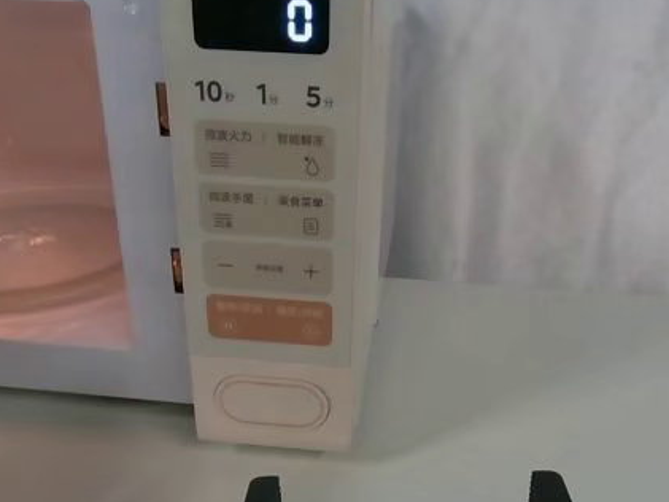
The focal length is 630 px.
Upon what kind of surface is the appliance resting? A flat, whitish surface
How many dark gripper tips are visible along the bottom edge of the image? There are two dark gripper tips visible.
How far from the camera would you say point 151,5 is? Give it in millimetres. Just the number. 246
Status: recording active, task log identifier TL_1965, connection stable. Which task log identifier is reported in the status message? TL_1965
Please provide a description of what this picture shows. The picture shows the front of a light-coloured microwave oven, with its control panel bearing Chinese labels and part of its door visible, against a pale background.
